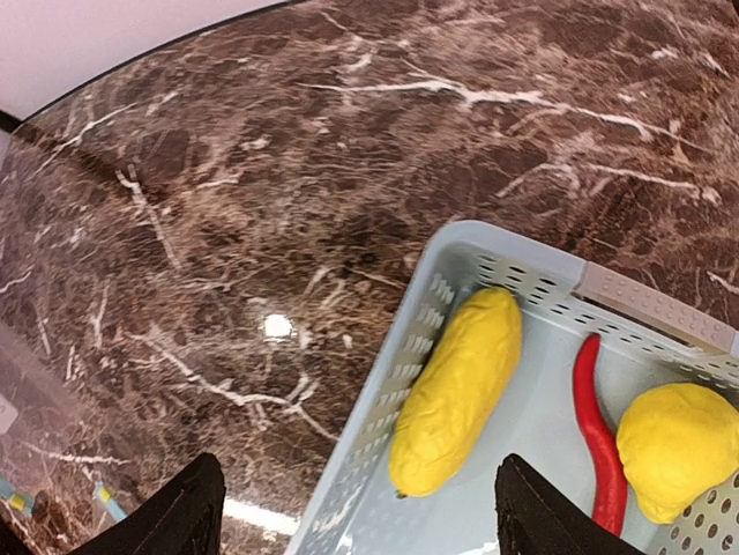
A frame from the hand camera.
Should the TCP slide left or right to align with the basket seen at <661, 341>?
right
left/right + up/down from the gripper axis to the red chili
Answer in centimeters. Leave out the unit. Positive means right and up.
[+14.1, -9.2]
left/right distance from the fingertips to the wrinkled yellow fruit seen at <453, 399>
Answer in centimeters. Leave out the unit. Positive means right.
+4.5
Depth to the basket seen at <661, 341>, please. Answer in centimeters. Leave out the unit.
15.4
Report the depth value at the wrinkled yellow fruit seen at <453, 399>. Answer in centimeters. Leave out the unit.
18.1
how much further forward from the gripper tips to the red chili
Answer in centimeters. Leave out the unit.
3.9
